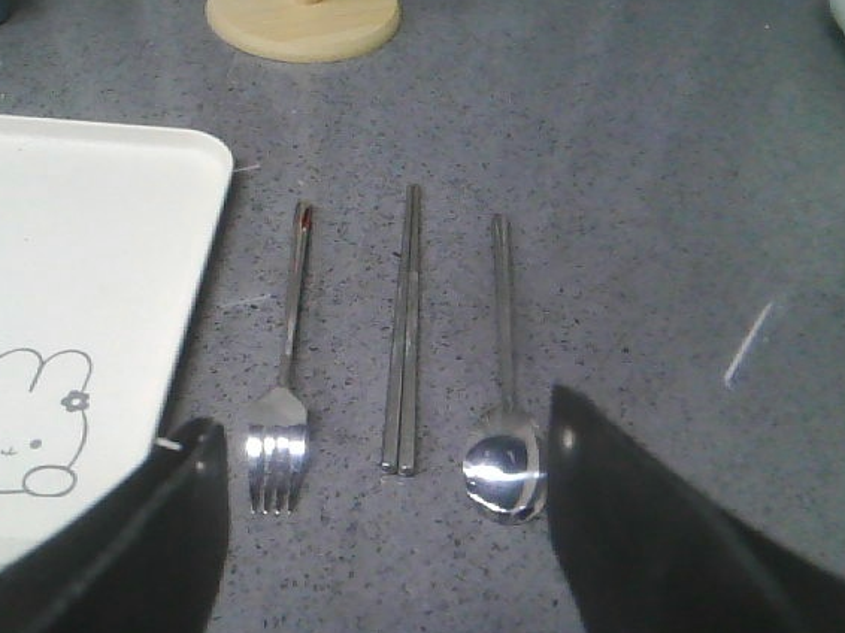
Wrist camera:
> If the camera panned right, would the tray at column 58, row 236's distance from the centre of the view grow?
yes
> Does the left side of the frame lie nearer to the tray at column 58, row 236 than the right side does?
yes
